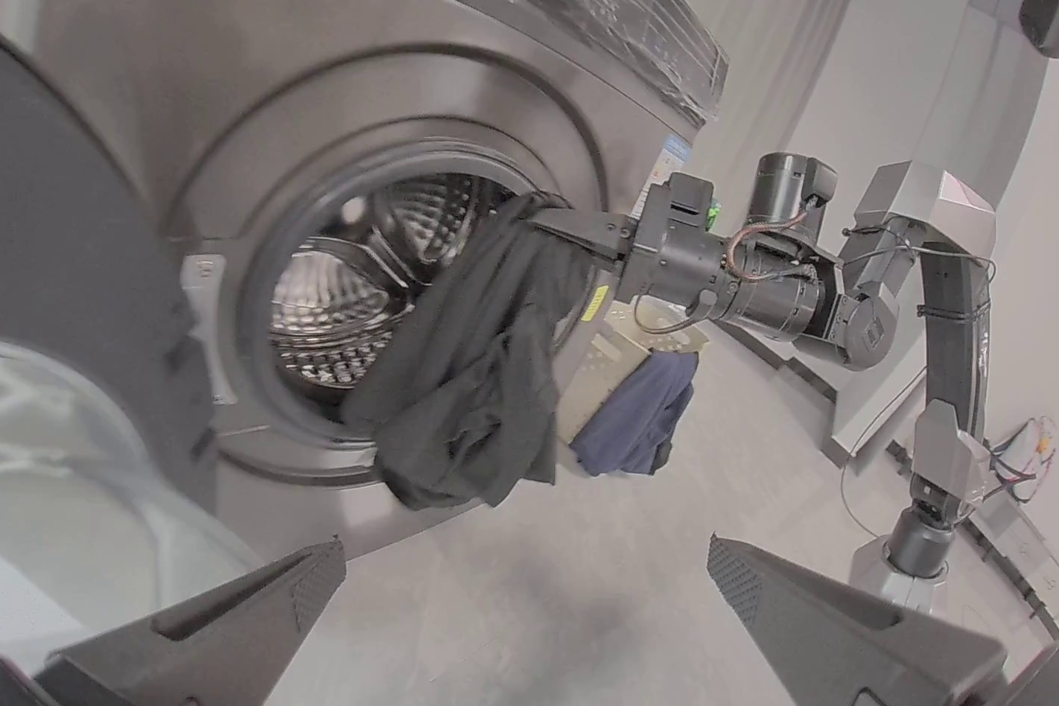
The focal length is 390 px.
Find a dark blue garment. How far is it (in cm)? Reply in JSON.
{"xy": [631, 433], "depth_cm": 83.6}
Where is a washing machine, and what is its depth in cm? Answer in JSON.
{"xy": [333, 24], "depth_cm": 15.6}
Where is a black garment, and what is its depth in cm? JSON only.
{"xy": [456, 406], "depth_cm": 29.4}
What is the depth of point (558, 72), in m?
0.254
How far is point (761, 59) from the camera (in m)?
1.209
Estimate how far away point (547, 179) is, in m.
0.336
